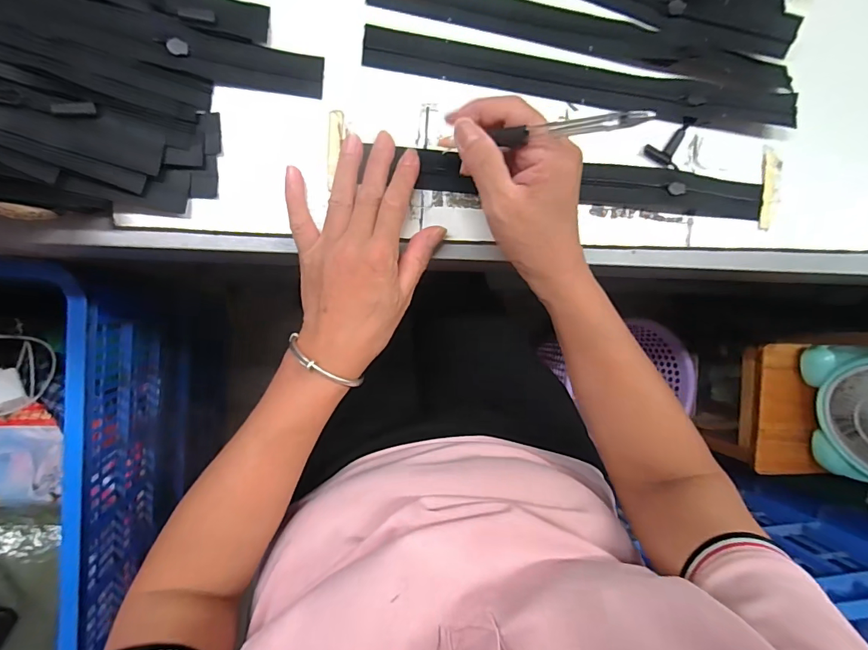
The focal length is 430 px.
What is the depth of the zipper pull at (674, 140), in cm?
35.6
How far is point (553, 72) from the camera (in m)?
0.339
